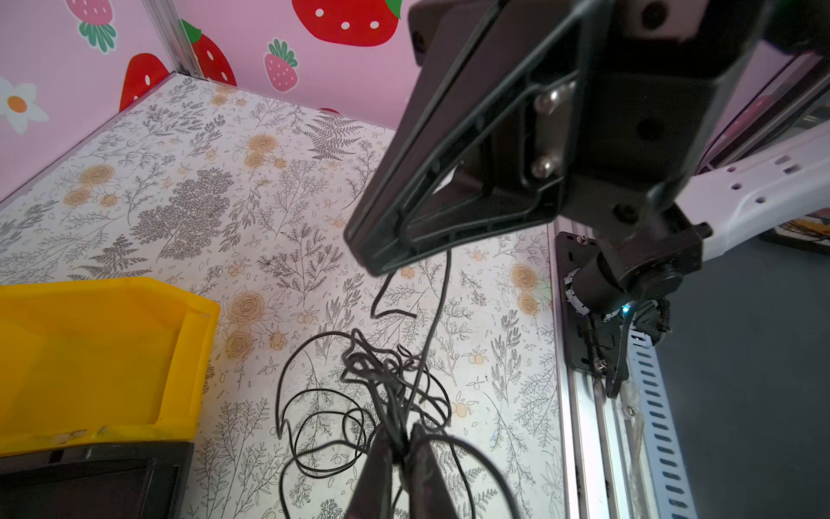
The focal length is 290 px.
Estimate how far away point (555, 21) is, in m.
0.07
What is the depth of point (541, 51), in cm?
7.1
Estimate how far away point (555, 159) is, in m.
0.10
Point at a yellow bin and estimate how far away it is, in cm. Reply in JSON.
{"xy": [105, 347], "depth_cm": 29.4}
